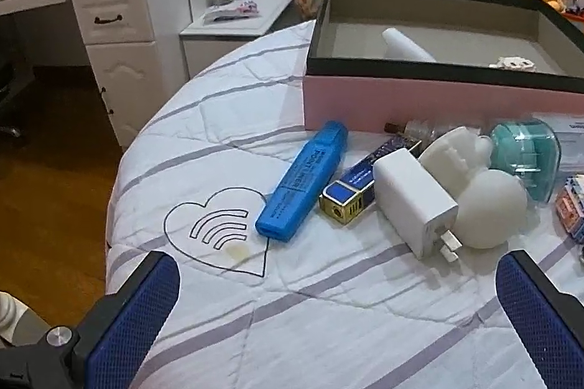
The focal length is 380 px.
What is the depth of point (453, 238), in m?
0.180
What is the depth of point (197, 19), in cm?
121.5
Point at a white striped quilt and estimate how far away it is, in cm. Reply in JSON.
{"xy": [343, 355], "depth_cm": 15.3}
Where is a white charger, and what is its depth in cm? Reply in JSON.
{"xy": [415, 201], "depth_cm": 18.6}
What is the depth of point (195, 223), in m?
0.210
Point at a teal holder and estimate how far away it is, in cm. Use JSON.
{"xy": [527, 153], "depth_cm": 21.4}
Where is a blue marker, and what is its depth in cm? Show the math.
Position in the image: (304, 181)
Edge pixels: (287, 170), (320, 193)
Apparent size = sqrt((320 - 287)^2 + (193 - 170)^2) = 40 px
Actual size: about 2.5 cm
Depth = focal length * actual size / apparent size = 380 * 2.5 / 40 = 23.8 cm
